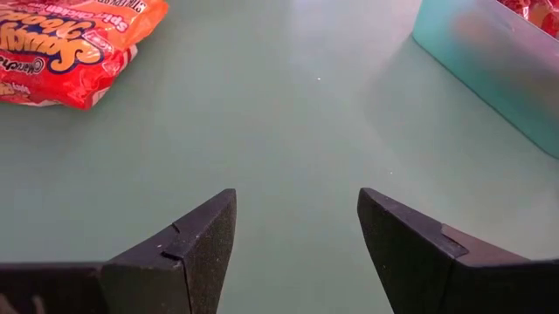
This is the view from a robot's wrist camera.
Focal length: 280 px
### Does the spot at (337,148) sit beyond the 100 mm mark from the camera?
yep

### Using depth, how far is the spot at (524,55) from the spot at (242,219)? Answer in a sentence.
I'd say 219 mm.

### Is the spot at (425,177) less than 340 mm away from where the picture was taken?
yep

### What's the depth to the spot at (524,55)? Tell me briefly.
Roughly 191 mm from the viewpoint.

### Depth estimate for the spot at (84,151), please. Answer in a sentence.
The depth is 207 mm.

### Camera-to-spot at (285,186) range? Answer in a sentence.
That's 199 mm.

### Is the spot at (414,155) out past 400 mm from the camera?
nope

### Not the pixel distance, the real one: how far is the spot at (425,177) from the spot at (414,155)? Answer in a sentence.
I'd say 18 mm.

